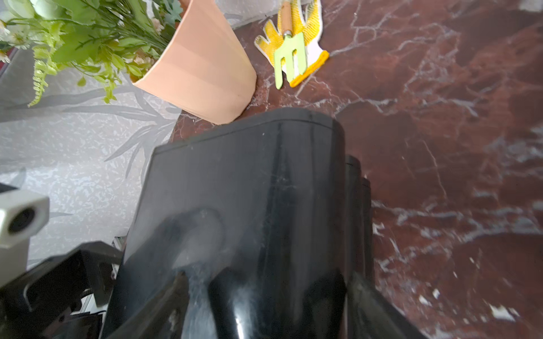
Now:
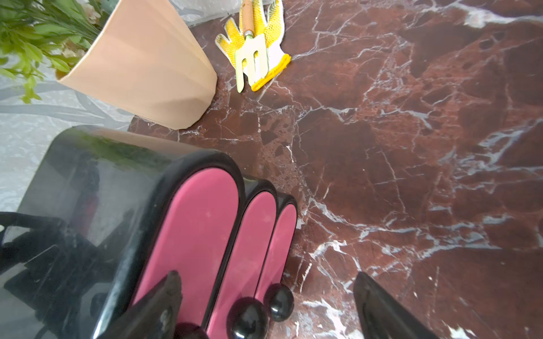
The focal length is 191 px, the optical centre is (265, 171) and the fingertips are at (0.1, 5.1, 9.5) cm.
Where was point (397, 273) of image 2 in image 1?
[436, 255]
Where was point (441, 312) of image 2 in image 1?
[482, 293]
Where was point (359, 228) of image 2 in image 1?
[397, 213]
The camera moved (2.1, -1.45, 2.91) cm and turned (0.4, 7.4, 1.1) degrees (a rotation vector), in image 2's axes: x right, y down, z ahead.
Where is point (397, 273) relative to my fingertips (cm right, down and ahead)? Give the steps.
Match in image 1: (436, 255)
Lens distortion: small
Without the rotation = (436, 255) rotated by (-0.4, -7.4, -1.1) degrees = (398, 246)
Disparity in y = 246 - 273 = -27 px
Pixels from centre = 246 - 171 = 75 px
Depth = (focal length · move down - pixels from centre · move ahead) / disparity = (191 · (-1.45) - 75 · 2.91) / (-27) = (-276.95 - 218.25) / (-27) = -495.2 / (-27) = 18.3 cm
Right of the camera ≈ 12.7 cm
Down from the camera ≈ 9.2 cm
Offset = (right, down, depth) - fingertips = (12.7, 9.2, 18.3) - (0.1, 5.1, 9.5) = (12.6, 4.1, 8.8) cm
Between the fingers? no
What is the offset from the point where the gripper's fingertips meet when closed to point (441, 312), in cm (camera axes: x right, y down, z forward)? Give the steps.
Match in image 1: (482, 293)
Lens distortion: small
Without the rotation = (482, 293) rotated by (-0.4, -7.4, -1.1) degrees = (435, 276)
Disparity in y = 276 - 312 = -36 px
Pixels from centre = 276 - 171 = 105 px
Depth = (focal length · move down - pixels from centre · move ahead) / disparity = (191 · (-1.45) - 105 · 2.91) / (-36) = (-276.95 - 305.55) / (-36) = -582.5 / (-36) = 16.2 cm
Right of the camera ≈ 15.0 cm
Down from the camera ≈ 11.3 cm
Offset = (right, down, depth) - fingertips = (15.0, 11.3, 16.2) - (0.1, 5.1, 9.5) = (14.9, 6.2, 6.7) cm
Between the fingers? no
